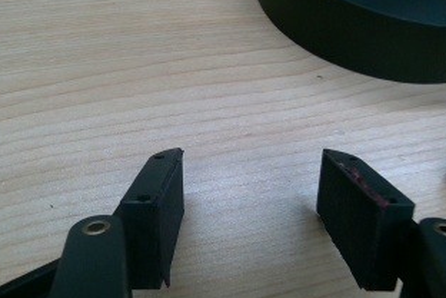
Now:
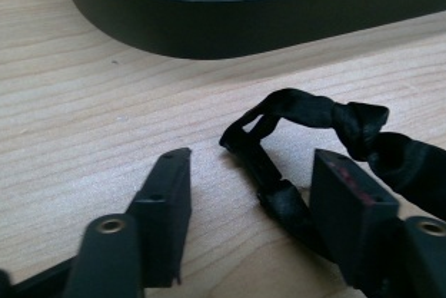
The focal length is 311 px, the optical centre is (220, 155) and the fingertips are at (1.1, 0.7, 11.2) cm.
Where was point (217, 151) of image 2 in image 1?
[442, 174]
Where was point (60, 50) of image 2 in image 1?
[265, 61]
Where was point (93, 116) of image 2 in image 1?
[310, 126]
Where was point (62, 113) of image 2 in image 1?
[279, 120]
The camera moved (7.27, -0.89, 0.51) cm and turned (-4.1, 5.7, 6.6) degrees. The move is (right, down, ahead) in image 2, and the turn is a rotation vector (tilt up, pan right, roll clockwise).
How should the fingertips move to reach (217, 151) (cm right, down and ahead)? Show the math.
Match in image 1: (442, 174)
Lens distortion: small
With the camera's turn undone = (442, 174) rotated by (4.1, -5.7, -6.6) degrees = (398, 129)
Shift in x = 398 - 217 = 181 px
Pixels from centre = 398 - 220 = 178 px
Depth = (focal length * move right - pixels from centre * move ahead) / shift = (311 * 7.27 - 178 * 0.51) / 181 = (2260.97 - 90.78) / 181 = 2170.19 / 181 = 12.0 cm
Right of the camera = (x - centre x) * depth / focal length = (217 - 220) * 12.0 / 311 = -0.1 cm
Down from the camera = (y - centre y) * depth / focal length = (151 - 155) * 12.0 / 311 = -0.2 cm
From the fingertips = (right, down, depth) - fingertips = (-0.1, -0.2, 12.0) - (1.1, 0.7, 11.2) = (-1.2, -0.9, 0.8) cm
Would the fingertips close on that exact spot? maybe
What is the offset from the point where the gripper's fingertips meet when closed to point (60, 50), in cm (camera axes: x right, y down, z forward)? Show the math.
Match in image 1: (265, 61)
Lens distortion: small
With the camera's turn undone = (265, 61) rotated by (4.1, -5.7, -6.6) degrees = (222, 34)
Shift in x = 222 - 60 = 162 px
Pixels from centre = 222 - 220 = 2 px
Depth = (focal length * move right - pixels from centre * move ahead) / shift = (311 * 7.27 - 2 * 0.51) / 162 = (2260.97 - 1.02) / 162 = 2259.95 / 162 = 14.0 cm
Right of the camera = (x - centre x) * depth / focal length = (60 - 220) * 14.0 / 311 = -7.2 cm
Down from the camera = (y - centre y) * depth / focal length = (50 - 155) * 14.0 / 311 = -4.7 cm
From the fingertips = (right, down, depth) - fingertips = (-7.2, -4.7, 14.0) - (1.1, 0.7, 11.2) = (-8.3, -5.4, 2.8) cm
Would the fingertips close on that exact spot? no
